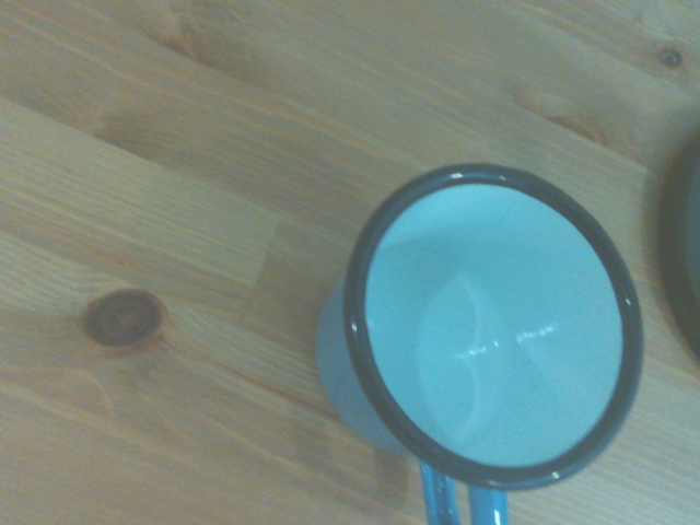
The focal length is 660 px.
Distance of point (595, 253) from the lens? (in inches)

7.9 inches

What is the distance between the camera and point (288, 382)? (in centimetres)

25.1 centimetres

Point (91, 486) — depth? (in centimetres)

22.9 centimetres

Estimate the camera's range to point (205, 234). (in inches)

10.1 inches

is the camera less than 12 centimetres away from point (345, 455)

nope

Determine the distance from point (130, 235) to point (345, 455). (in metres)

0.116 metres

